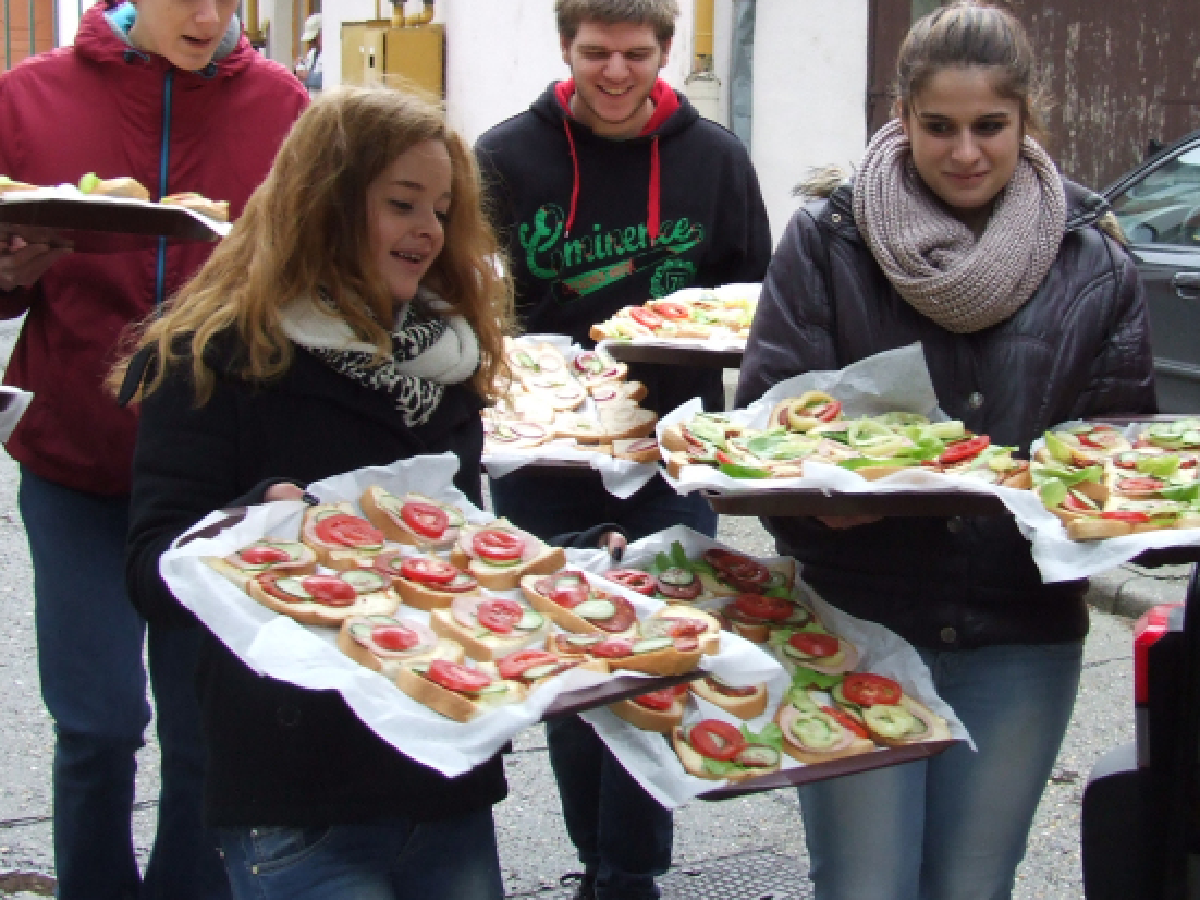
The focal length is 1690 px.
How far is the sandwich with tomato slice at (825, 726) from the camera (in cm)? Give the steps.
Edges: (786, 696), (871, 749)
True size: about 14.7 cm
Size in pixels = sqrt((871 - 786)^2 + (749 - 696)^2) = 100 px
Distance from the camera = focal length * true size / size in pixels = 1690 * 14.7 / 100 = 248.4 cm
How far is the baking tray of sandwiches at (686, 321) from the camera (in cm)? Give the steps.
Edges: (592, 327), (751, 326)
True size: about 35.7 cm
Size in pixels = sqrt((751 - 592)^2 + (327 - 326)^2) = 159 px
Distance from the camera = focal length * true size / size in pixels = 1690 * 35.7 / 159 = 379.5 cm
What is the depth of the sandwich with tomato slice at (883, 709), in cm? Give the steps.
Edges: (846, 674), (927, 741)
True size: about 15.9 cm
Size in pixels = sqrt((927 - 846)^2 + (741 - 674)^2) = 105 px
Distance from the camera = focal length * true size / size in pixels = 1690 * 15.9 / 105 = 255.9 cm
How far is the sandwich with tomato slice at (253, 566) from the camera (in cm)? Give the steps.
Edges: (220, 573), (310, 548)
True size: about 12.8 cm
Size in pixels = sqrt((310 - 220)^2 + (573 - 548)^2) = 93 px
Distance from the camera = focal length * true size / size in pixels = 1690 * 12.8 / 93 = 232.6 cm
